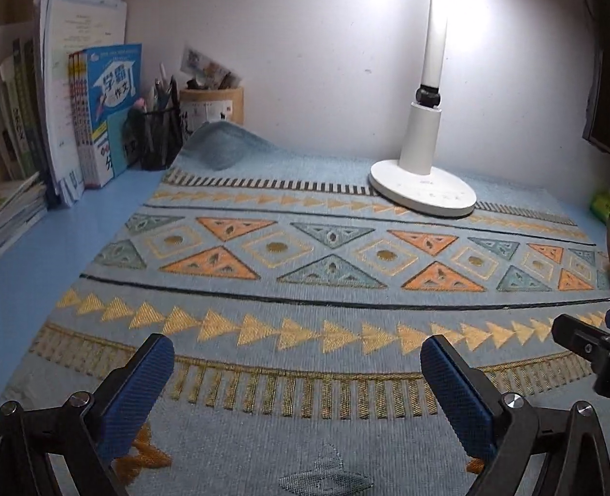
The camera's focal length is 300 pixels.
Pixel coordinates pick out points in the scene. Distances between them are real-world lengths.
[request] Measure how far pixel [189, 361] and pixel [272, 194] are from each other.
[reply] Approximately 0.234 meters.
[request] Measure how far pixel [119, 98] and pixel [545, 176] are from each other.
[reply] Approximately 0.789 meters.
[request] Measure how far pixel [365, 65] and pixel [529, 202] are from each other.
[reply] Approximately 0.369 meters.
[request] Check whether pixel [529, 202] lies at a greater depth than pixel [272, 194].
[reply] Yes.
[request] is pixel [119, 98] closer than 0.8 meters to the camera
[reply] Yes.
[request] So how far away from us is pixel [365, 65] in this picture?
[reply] Approximately 0.386 meters.
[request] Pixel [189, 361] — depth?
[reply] Approximately 0.162 meters.
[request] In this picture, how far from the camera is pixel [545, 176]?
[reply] Approximately 0.450 meters.
